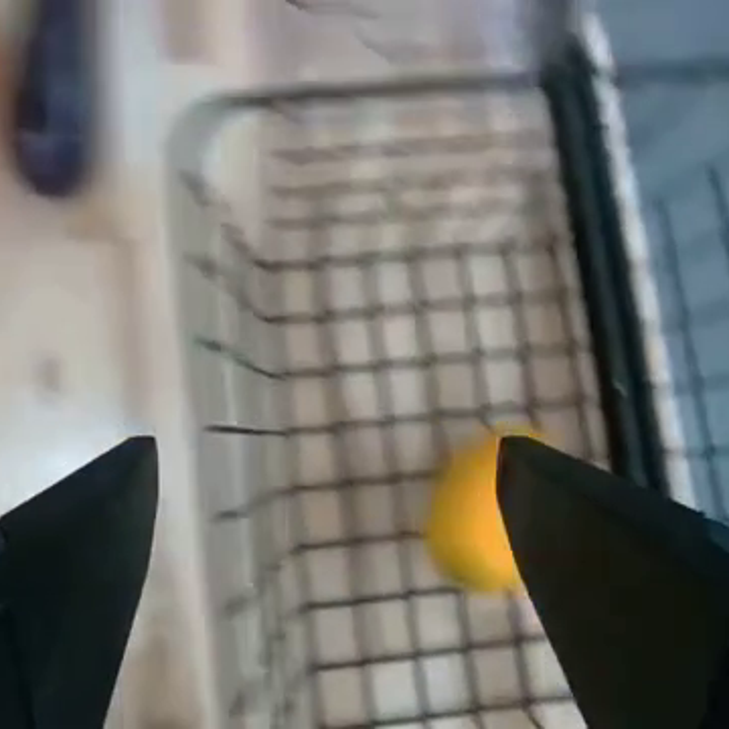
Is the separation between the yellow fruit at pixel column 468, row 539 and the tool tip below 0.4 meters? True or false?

True

